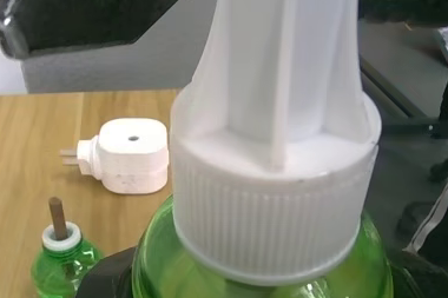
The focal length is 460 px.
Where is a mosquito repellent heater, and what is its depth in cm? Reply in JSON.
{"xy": [130, 154], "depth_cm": 33.8}
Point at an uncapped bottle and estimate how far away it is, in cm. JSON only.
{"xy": [61, 269], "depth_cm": 25.2}
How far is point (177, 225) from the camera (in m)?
0.064
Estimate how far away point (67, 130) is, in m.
0.433
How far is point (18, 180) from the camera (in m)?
0.370
